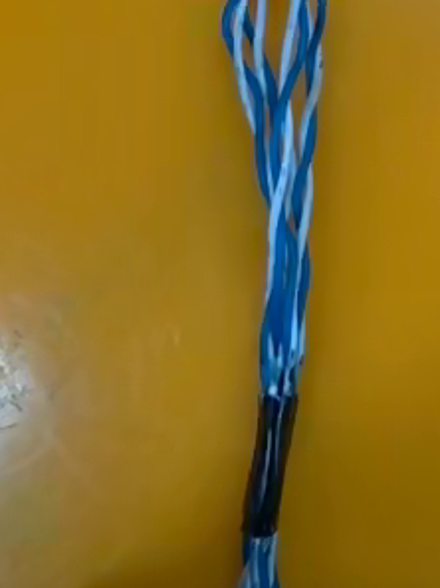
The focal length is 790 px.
how far away is the surface at column 113, row 396 from the camera in this shot
Reply in plain English.
From the viewpoint of this photo, the surface at column 113, row 396 is 110 mm away.
Estimate the distance that separates the surface at column 113, row 396 and the surface at column 427, row 165. Reply in plain English.
The surface at column 427, row 165 lies at a distance from the surface at column 113, row 396 of about 53 mm.
Next, the distance between the surface at column 262, row 208 and the surface at column 72, row 317. Reply in plain English.
The 3D distance between the surface at column 262, row 208 and the surface at column 72, row 317 comes to 31 mm.
From the camera, how far is the surface at column 345, row 369? Reply in plain English.
The surface at column 345, row 369 lies at roughly 105 mm from the camera.
